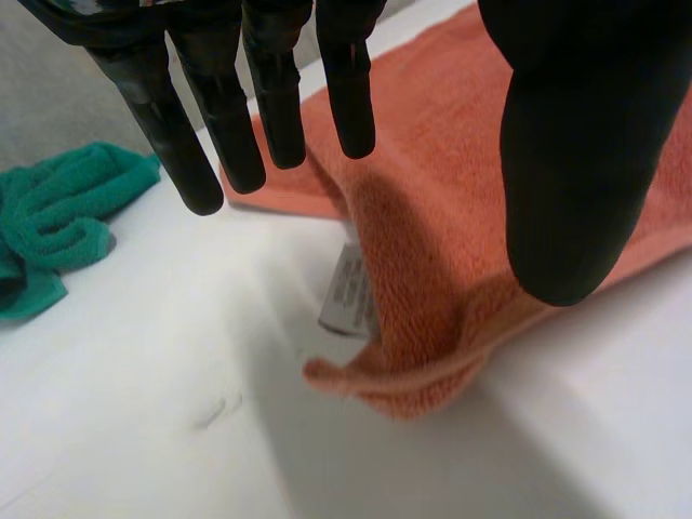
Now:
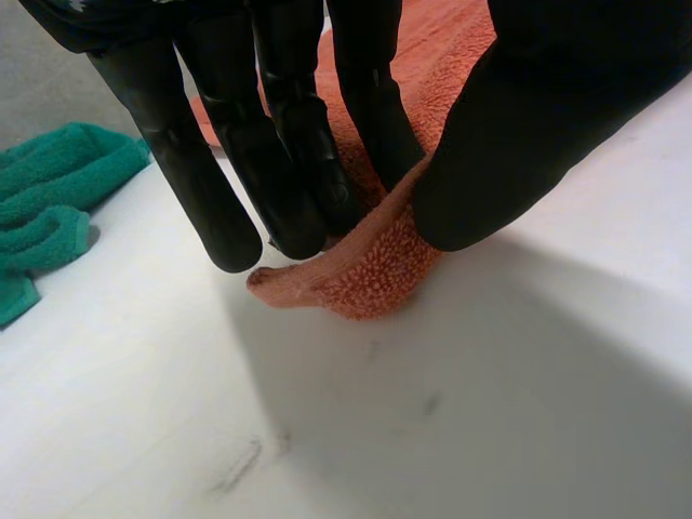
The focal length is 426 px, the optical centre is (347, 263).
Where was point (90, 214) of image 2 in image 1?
[107, 224]
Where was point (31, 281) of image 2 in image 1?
[58, 278]
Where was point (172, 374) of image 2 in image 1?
[173, 358]
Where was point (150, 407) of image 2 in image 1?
[157, 378]
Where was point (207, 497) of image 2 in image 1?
[191, 431]
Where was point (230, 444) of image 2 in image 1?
[207, 402]
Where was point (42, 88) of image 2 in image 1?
[70, 104]
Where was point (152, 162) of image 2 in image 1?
[163, 177]
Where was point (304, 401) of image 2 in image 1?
[253, 379]
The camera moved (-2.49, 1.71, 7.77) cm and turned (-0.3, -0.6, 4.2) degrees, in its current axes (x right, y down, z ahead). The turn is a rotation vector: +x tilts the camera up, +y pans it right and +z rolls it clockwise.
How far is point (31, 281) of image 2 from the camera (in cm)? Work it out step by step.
Match in image 1: (58, 278)
Lens distortion: small
With the camera's turn undone = (58, 278) rotated by (0.3, 0.6, -4.2) degrees = (66, 296)
Disparity in x = 66 - 31 = 35 px
Pixels from centre = 66 - 347 = -281 px
Depth = (focal length * move right - pixels from centre * move ahead) / disparity = (426 * (-2.49) - (-281) * 7.77) / 35 = (-1060.74 - (-2183.37)) / 35 = 1122.63 / 35 = 32.1 cm
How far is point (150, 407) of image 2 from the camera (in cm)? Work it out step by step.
Match in image 1: (157, 378)
Lens distortion: small
With the camera's turn undone = (157, 378) rotated by (0.3, 0.6, -4.2) degrees = (171, 388)
Disparity in x = 171 - 150 = 21 px
Pixels from centre = 171 - 347 = -176 px
Depth = (focal length * move right - pixels from centre * move ahead) / disparity = (426 * (-2.49) - (-176) * 7.77) / 21 = (-1060.74 - (-1367.52)) / 21 = 306.78 / 21 = 14.6 cm
